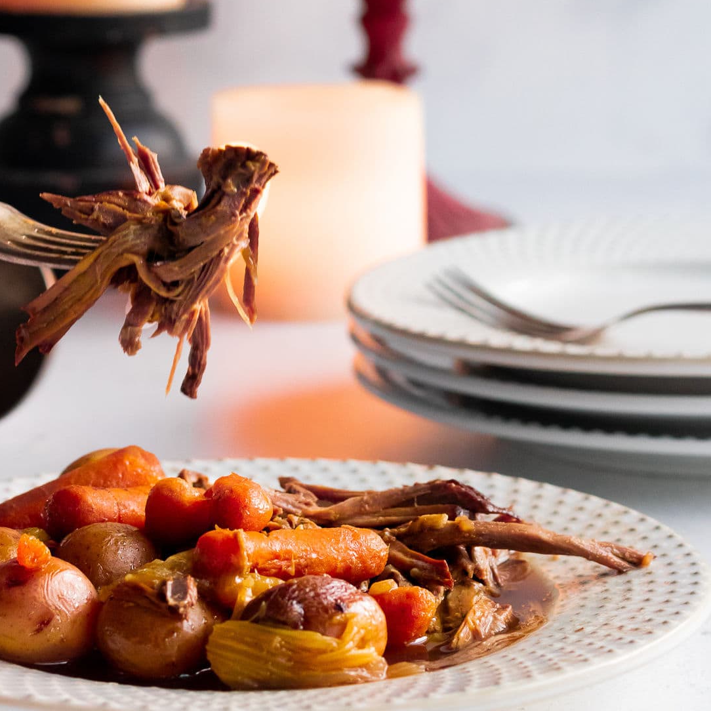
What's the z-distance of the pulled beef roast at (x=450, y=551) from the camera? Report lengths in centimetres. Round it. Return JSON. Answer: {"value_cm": 70}
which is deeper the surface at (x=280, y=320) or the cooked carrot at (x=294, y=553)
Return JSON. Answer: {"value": "surface at (x=280, y=320)"}
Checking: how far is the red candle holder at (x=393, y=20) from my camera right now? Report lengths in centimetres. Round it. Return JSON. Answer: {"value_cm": 117}
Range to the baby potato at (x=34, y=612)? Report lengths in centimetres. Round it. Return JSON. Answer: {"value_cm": 64}
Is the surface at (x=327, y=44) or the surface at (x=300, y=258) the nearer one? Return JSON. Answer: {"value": "surface at (x=300, y=258)"}
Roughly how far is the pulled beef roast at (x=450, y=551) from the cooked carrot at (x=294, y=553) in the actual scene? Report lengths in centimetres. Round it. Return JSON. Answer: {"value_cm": 5}
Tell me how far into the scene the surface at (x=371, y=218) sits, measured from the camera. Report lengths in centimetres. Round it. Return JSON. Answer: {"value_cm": 105}
